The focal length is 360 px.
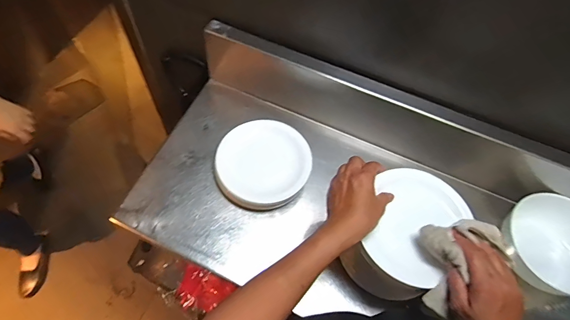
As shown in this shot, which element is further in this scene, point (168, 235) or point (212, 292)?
point (212, 292)

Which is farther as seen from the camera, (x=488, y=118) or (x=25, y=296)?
(x=25, y=296)

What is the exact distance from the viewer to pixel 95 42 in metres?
1.79

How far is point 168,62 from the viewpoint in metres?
0.96

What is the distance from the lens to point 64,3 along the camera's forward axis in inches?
59.83

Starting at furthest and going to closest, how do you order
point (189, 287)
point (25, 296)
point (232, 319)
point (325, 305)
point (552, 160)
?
point (25, 296) → point (189, 287) → point (325, 305) → point (552, 160) → point (232, 319)

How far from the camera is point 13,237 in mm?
1330

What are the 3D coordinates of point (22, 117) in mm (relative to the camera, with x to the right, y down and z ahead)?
(-711, -116, 943)

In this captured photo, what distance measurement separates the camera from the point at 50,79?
1871mm

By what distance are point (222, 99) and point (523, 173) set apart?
0.68 metres

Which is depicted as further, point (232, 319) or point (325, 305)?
point (325, 305)

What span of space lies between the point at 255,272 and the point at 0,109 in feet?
2.55

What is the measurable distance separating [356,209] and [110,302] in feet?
4.59

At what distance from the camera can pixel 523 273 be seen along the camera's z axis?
2.261 feet

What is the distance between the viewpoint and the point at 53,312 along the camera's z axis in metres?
1.53

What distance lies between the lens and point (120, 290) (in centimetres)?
151.3

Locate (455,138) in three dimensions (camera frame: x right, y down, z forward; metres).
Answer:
(0.361, -0.045, 0.806)

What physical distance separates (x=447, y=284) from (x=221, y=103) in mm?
606

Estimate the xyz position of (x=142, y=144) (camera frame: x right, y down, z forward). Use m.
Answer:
(-0.762, -0.081, 1.888)

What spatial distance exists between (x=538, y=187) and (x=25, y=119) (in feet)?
4.13

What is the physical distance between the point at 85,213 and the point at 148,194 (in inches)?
49.58

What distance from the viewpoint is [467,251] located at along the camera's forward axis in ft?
1.75

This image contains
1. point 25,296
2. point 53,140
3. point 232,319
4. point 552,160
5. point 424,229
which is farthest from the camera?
point 53,140
